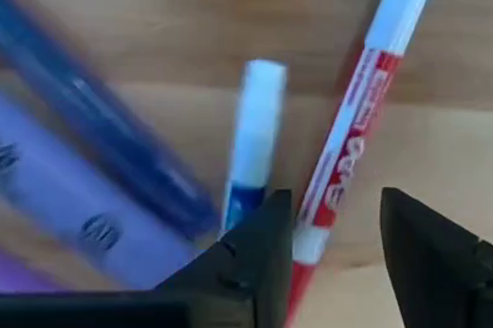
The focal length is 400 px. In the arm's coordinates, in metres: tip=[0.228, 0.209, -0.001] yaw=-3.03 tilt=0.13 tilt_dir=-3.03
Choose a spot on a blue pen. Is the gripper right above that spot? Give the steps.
Blue pen: at (59, 85)
Going straight down, the gripper lands at: (338, 195)
Offset right in the picture ≈ -0.067 m
Offset up in the picture ≈ 0.034 m
Picture right, in the arm's axes = (cos(yaw), sin(yaw)) = (cos(-3.03), sin(-3.03)) = (-0.994, -0.111)
Picture up, in the arm's axes = (-sin(yaw), cos(yaw)) = (0.111, -0.994)
Move = offset right × picture right + offset up × picture up = -0.067 × (-0.994, -0.111) + 0.034 × (0.111, -0.994) = (0.070, -0.026) m
Goal = tip + move = (0.228, 0.209) + (0.070, -0.026) = (0.298, 0.183) m
Length of the move = √(0.070² + (-0.026)²) = 0.075 m
Lined up (within 0.02 m)? 0.075 ≥ 0.02, so no
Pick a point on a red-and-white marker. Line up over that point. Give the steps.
Red-and-white marker: at (363, 109)
Going straight down, the gripper lands at: (338, 195)
Offset right in the picture ≈ 0.007 m
Offset up in the picture ≈ 0.024 m
Picture right, in the arm's axes = (cos(yaw), sin(yaw)) = (cos(-3.03), sin(-3.03)) = (-0.994, -0.111)
Picture up, in the arm's axes = (-sin(yaw), cos(yaw)) = (0.111, -0.994)
Move = offset right × picture right + offset up × picture up = 0.007 × (-0.994, -0.111) + 0.024 × (0.111, -0.994) = (-0.004, -0.025) m
Goal = tip + move = (0.228, 0.209) + (-0.004, -0.025) = (0.224, 0.184) m
Length of the move = √((-0.004)² + (-0.025)²) = 0.025 m
Lined up before the move (within 0.02 m)? 0.025 ≥ 0.02, so no
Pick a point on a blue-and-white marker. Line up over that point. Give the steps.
Blue-and-white marker: at (253, 141)
Going straight down, the gripper lands at: (338, 195)
Offset right in the picture ≈ -0.023 m
Offset up in the picture ≈ 0.018 m
Picture right, in the arm's axes = (cos(yaw), sin(yaw)) = (cos(-3.03), sin(-3.03)) = (-0.994, -0.111)
Picture up, in the arm's axes = (-sin(yaw), cos(yaw)) = (0.111, -0.994)
Move = offset right × picture right + offset up × picture up = -0.023 × (-0.994, -0.111) + 0.018 × (0.111, -0.994) = (0.025, -0.015) m
Goal = tip + move = (0.228, 0.209) + (0.025, -0.015) = (0.253, 0.194) m
Length of the move = √(0.025² + (-0.015)²) = 0.029 m
Lined up before the move (within 0.02 m)? 0.029 ≥ 0.02, so no
